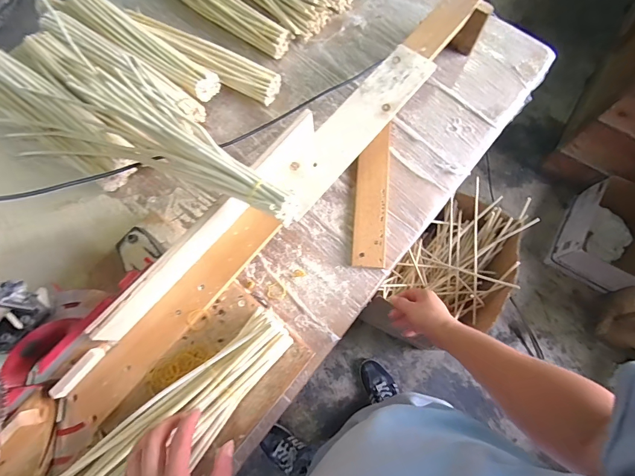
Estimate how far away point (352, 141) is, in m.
0.588
